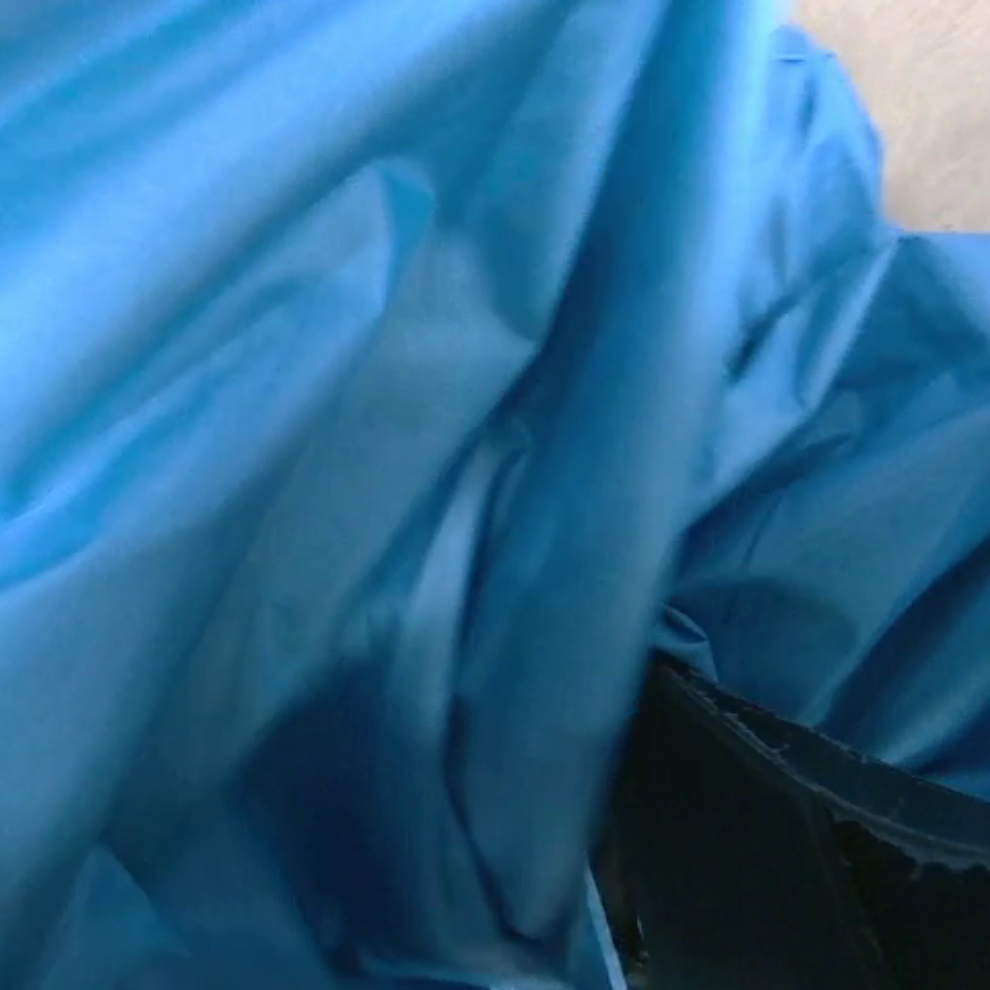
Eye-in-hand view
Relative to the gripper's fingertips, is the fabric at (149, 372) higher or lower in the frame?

higher

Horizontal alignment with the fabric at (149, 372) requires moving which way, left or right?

left

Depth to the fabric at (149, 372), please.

4.9 inches

